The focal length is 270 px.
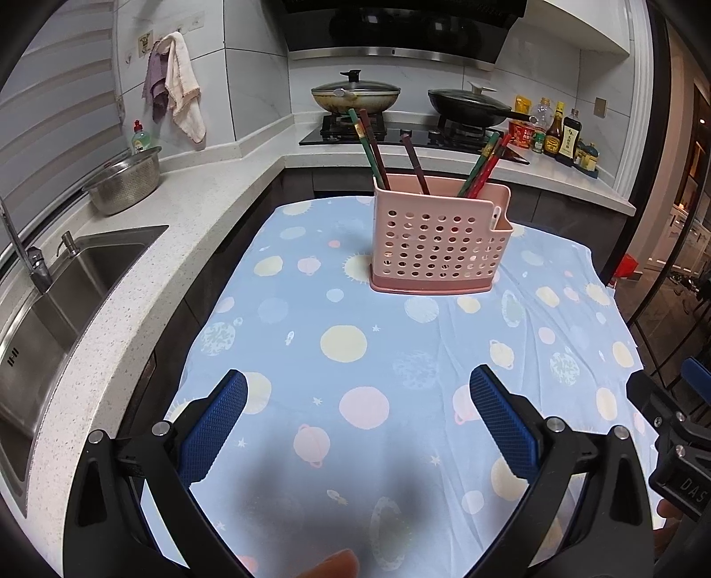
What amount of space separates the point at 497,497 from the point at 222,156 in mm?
935

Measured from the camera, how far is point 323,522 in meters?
0.169

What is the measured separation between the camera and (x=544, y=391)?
0.249 meters

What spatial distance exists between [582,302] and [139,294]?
0.683 meters

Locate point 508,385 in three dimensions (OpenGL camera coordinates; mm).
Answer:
(173, -110, -262)

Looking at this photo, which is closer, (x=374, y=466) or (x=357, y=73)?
(x=374, y=466)

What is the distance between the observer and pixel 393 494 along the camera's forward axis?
0.617ft

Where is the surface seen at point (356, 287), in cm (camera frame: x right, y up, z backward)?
(0.0, 0.2, -37.6)

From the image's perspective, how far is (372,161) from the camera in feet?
0.979

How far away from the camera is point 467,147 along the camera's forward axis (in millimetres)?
756

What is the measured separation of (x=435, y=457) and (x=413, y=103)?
128.7 cm

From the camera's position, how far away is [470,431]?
0.748ft

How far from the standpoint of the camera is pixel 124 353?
8.48 inches

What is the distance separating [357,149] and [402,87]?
600mm

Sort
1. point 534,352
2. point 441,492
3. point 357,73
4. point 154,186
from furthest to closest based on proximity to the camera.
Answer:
point 357,73, point 154,186, point 534,352, point 441,492

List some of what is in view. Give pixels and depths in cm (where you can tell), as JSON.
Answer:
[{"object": "steel sink", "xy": [66, 292]}, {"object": "blue planet-print cloth", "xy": [356, 355], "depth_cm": 29.8}, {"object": "pink perforated utensil holder", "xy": [438, 249], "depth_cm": 32.1}]

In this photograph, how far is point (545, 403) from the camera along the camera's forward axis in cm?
23.8

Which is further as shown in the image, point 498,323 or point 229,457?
point 498,323
